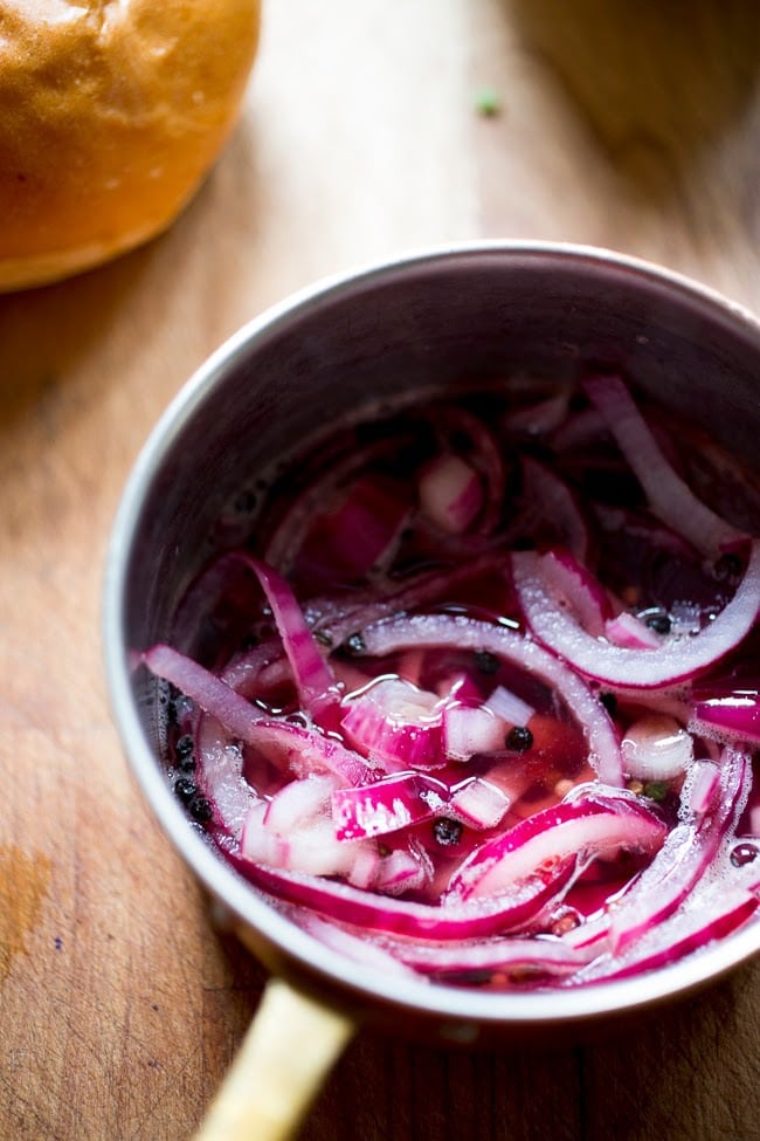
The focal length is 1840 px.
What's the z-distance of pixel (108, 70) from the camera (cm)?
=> approx. 36.4 centimeters
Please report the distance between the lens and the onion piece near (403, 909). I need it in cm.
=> approx. 32.4 centimeters
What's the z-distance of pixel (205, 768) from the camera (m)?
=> approx. 0.341 meters
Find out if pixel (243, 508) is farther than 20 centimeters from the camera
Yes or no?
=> yes
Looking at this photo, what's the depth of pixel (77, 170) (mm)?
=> approx. 367 millimeters
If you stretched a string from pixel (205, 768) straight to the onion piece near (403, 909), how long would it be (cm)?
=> approx. 4.7 centimeters
